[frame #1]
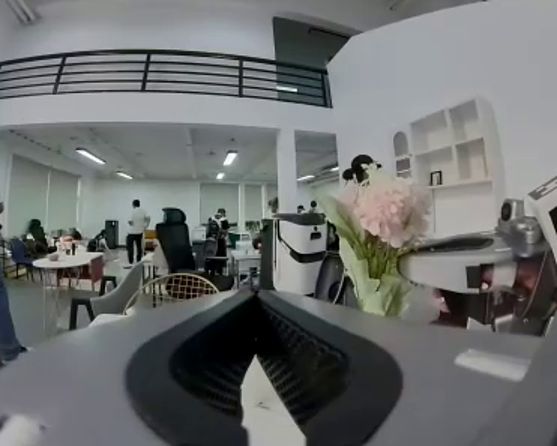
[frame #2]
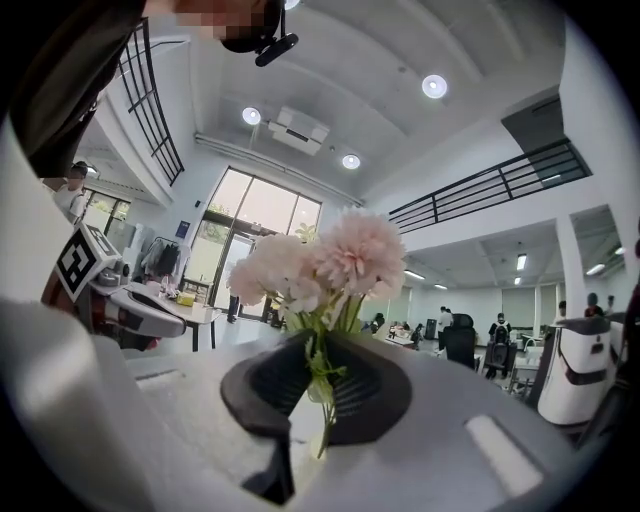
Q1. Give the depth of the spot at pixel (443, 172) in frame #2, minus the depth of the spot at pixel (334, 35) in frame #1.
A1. -6.0 ft

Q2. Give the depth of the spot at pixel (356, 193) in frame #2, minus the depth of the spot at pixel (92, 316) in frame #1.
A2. 15.9 ft

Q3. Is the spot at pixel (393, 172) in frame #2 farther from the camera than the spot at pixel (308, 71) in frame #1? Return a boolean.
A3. true

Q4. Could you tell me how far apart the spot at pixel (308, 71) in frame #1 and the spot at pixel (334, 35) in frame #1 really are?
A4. roughly 8.0 ft

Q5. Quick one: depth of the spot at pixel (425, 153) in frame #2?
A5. roughly 10.6 ft

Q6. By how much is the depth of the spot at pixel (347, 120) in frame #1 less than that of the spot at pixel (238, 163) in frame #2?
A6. 3.5 ft

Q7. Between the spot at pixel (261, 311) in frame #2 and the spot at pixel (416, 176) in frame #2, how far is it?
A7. roughly 20.1 ft

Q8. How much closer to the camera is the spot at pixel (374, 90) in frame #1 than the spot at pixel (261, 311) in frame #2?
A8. 6.2 ft

